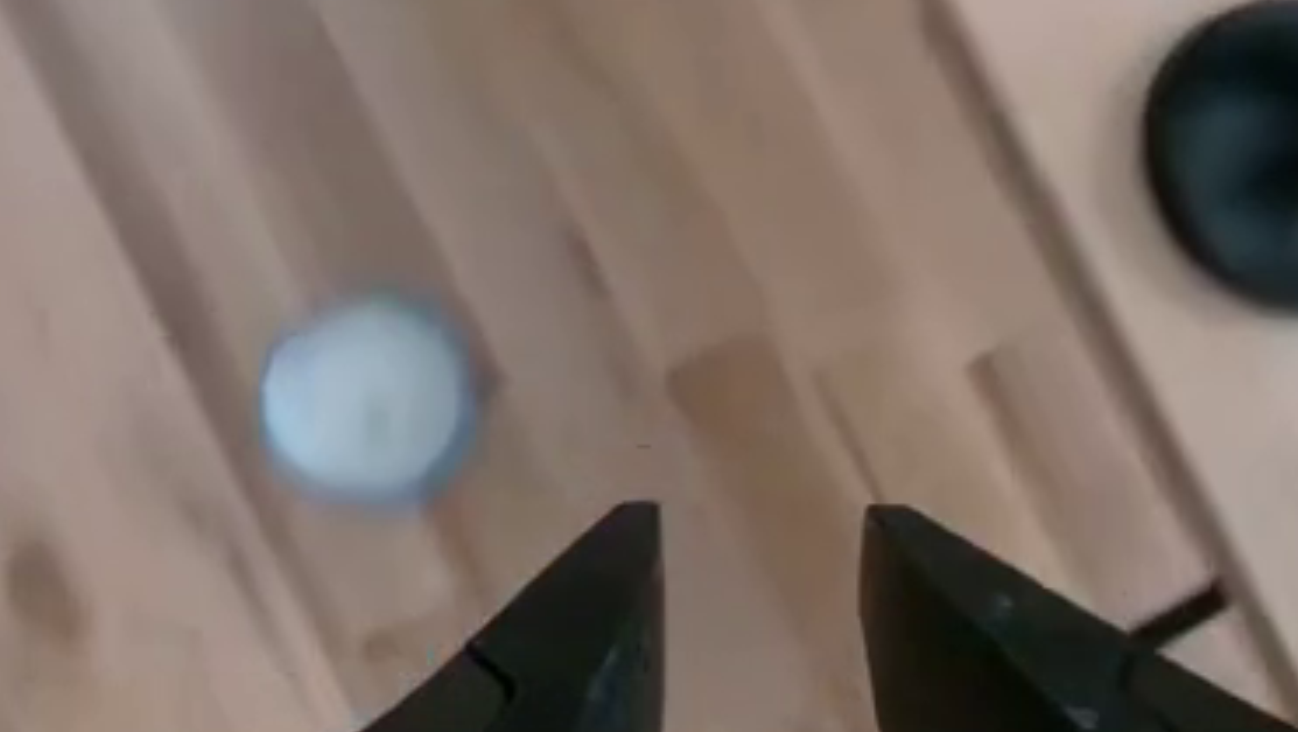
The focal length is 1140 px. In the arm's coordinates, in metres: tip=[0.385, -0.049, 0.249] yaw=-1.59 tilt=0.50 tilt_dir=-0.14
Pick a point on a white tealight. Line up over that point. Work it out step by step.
White tealight: at (365, 380)
Going straight down, the gripper lands at: (653, 522)
Gap right in the image ≈ -0.086 m
Gap up in the image ≈ 0.041 m
Image right, in the arm's axes = (cos(yaw), sin(yaw)) = (cos(-1.59), sin(-1.59)) = (-0.019, -1.000)
Image up, in the arm's axes = (-sin(yaw), cos(yaw)) = (1.000, -0.019)
Move = gap right × image right + gap up × image up = -0.086 × (-0.019, -1.000) + 0.041 × (1.000, -0.019) = (0.043, 0.085) m
Target = tip + move = (0.385, -0.049) + (0.043, 0.085) = (0.428, 0.036) m
Distance to move = √(0.043² + 0.085²) = 0.095 m
Lined up to begin with (within 0.02 m)? 0.095 ≥ 0.02, so no
